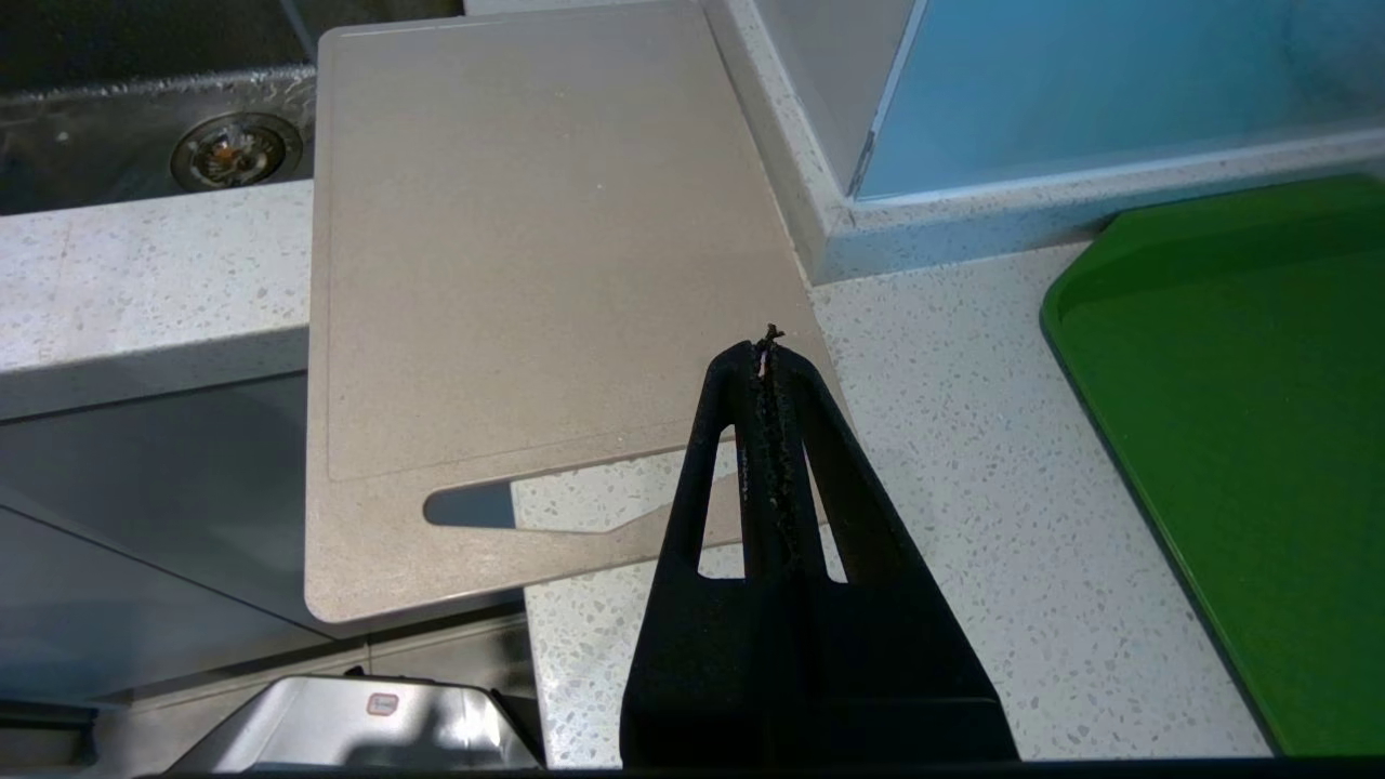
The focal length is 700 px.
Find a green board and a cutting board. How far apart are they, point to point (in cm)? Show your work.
Green board: pixel (1245, 433), depth ≈ 34.5 cm
Cutting board: pixel (541, 272), depth ≈ 35.6 cm
Difference across the image ≈ 36.7 cm
Depth difference = 35.6 - 34.5 = 1.1 cm
Total distance = √(difference across the image² + depth difference²) = √(36.7² + 1.1²) = 36.7 cm
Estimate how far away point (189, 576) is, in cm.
61.4
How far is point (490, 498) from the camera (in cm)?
30.3
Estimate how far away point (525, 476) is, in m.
0.309
